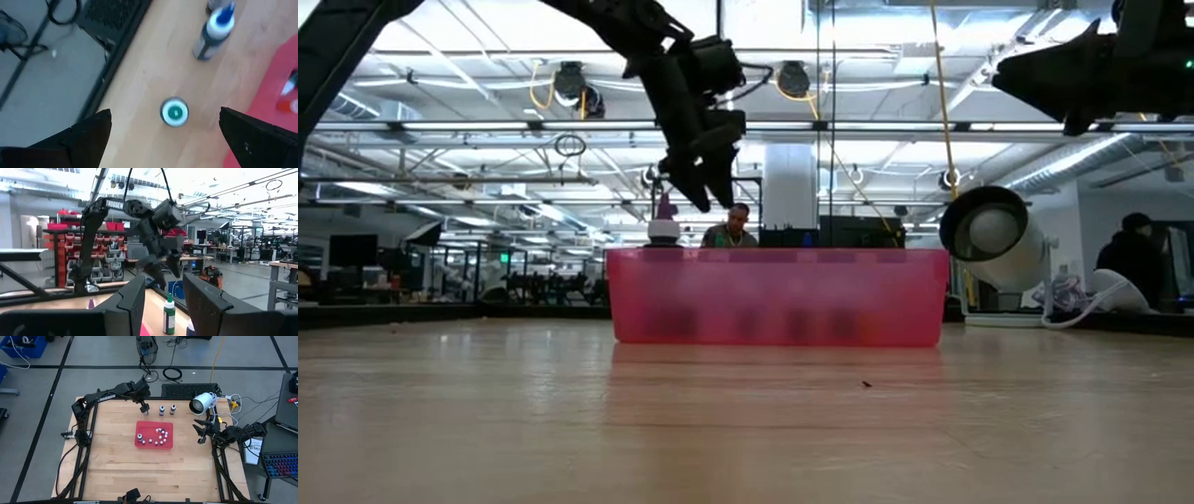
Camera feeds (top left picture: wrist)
What is the separation between the fingertips and the upright green-topped bottle seen at (x=174, y=112)?
Answer: The gap is 4.5 centimeters.
